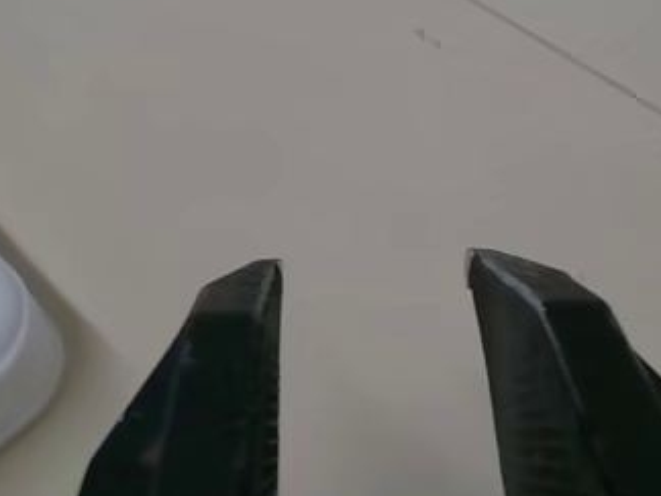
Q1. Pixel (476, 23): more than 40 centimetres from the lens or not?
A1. No

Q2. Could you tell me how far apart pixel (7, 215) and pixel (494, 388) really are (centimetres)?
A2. Close to 15.4 centimetres.

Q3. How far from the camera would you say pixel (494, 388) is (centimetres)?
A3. About 9.2 centimetres.

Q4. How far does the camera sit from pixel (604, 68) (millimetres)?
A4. Roughly 233 millimetres.

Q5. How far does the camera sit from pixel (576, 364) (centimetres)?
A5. Roughly 7.0 centimetres.

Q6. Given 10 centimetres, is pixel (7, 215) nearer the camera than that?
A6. No

